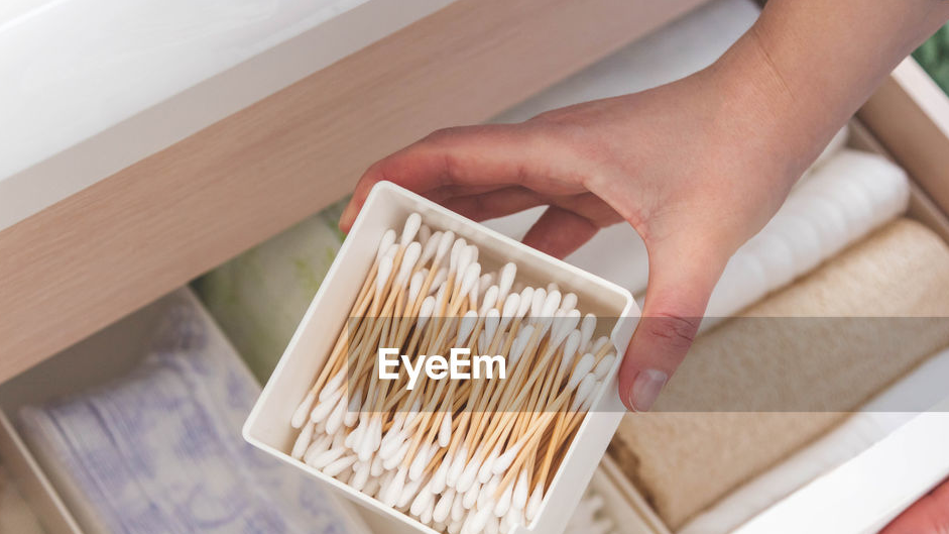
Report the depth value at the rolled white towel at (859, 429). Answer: Roughly 27.8 inches from the viewpoint.
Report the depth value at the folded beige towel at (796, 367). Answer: Roughly 27.5 inches from the viewpoint.
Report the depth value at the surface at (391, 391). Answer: Roughly 20.7 inches from the viewpoint.
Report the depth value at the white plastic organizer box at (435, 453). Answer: Roughly 20.3 inches from the viewpoint.
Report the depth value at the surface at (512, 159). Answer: Roughly 21.3 inches from the viewpoint.
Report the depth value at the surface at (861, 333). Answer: Roughly 28.0 inches from the viewpoint.
